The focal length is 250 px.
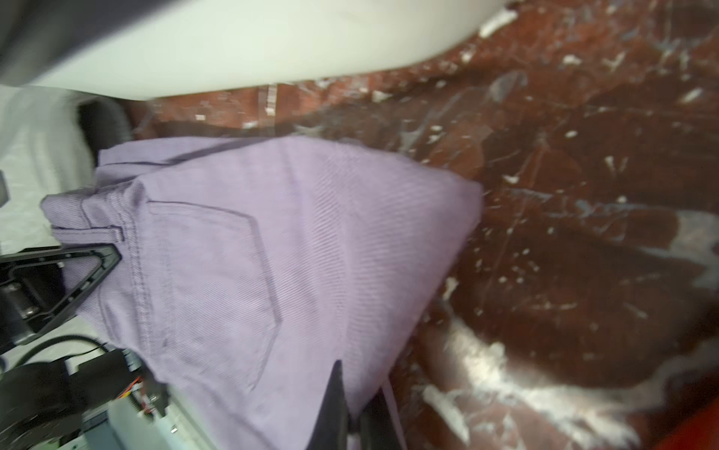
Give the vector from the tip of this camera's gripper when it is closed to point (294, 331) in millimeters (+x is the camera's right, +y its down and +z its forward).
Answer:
(-30, 5, 50)

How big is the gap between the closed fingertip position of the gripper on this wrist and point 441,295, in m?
0.05

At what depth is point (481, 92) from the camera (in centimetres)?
9.9

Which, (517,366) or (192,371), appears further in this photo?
(192,371)

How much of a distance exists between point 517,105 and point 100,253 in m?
0.31

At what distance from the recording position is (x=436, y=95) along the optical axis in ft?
0.35

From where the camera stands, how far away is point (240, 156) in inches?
5.81

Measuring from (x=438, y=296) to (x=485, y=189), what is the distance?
0.163 feet

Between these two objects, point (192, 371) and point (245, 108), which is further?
point (192, 371)

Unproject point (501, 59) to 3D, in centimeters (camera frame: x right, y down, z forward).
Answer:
(5.6, -5.8, 9.4)

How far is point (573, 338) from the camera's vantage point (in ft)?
0.30

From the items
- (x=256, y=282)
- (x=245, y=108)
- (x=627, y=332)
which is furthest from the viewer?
(x=245, y=108)

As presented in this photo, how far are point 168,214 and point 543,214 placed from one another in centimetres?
23.5

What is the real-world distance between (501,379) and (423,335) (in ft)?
0.12

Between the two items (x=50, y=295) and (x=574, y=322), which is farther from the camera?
(x=50, y=295)

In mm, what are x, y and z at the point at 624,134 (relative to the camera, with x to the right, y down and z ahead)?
(85, -27, 79)

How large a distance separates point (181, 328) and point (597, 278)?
0.27 m

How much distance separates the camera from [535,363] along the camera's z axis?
0.10 meters

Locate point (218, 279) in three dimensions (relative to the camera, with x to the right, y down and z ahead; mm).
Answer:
(-91, 34, 175)

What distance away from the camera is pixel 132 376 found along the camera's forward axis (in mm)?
376

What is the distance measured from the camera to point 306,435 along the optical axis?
0.16m

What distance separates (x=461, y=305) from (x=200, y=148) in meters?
0.20

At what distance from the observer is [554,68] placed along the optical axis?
0.09 metres

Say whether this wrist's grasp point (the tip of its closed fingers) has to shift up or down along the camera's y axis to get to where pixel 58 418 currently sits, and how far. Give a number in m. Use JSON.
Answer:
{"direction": "down", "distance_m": 0.163}

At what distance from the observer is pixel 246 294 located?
0.16m

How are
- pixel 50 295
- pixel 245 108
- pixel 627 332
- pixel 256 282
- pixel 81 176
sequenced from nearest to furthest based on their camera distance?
pixel 627 332
pixel 256 282
pixel 245 108
pixel 50 295
pixel 81 176

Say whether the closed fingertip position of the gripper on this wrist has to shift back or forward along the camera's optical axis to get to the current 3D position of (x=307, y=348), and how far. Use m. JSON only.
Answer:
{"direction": "forward", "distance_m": 0.048}
